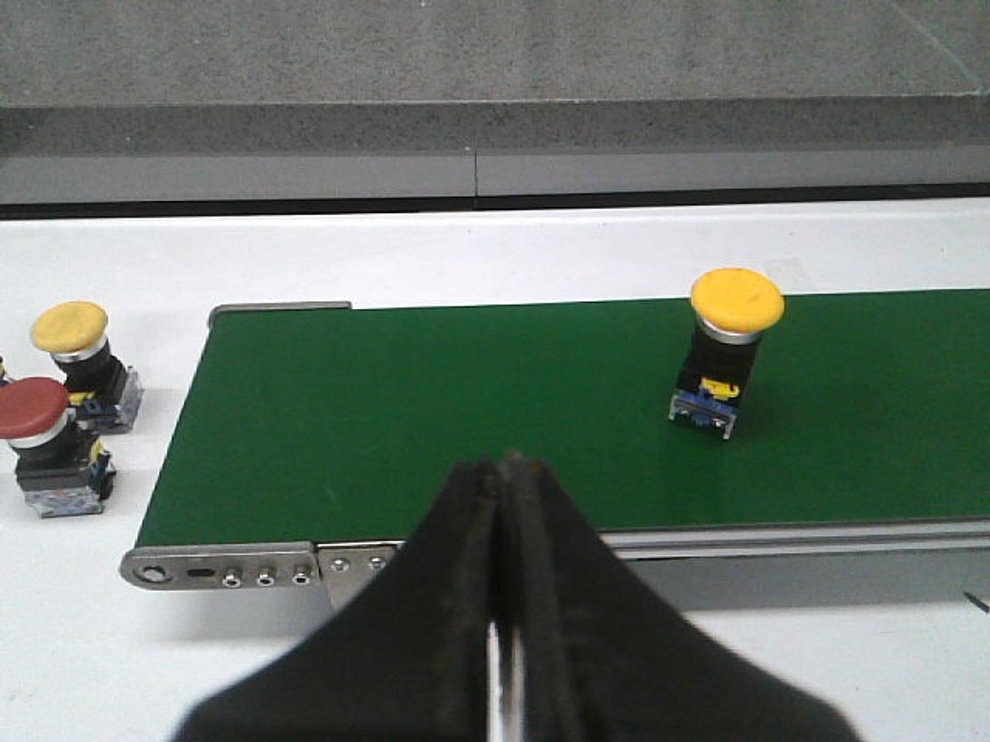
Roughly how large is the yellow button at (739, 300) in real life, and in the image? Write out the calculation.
True size ≈ 3.7 cm
Edge pixels: (692, 300), (783, 300)
Size in the image = 783 - 692 = 91 px
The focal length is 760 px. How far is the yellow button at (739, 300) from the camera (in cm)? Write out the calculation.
Depth = focal length × true size / size in the image = 760 × 3.7 / 91 = 30.9 cm
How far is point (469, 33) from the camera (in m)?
0.643
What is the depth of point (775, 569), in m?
0.386
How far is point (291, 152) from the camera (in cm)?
57.9
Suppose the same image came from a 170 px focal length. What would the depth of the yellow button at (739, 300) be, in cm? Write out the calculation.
Depth = focal length × true size / size in the image = 170 × 3.7 / 91 = 6.9 cm
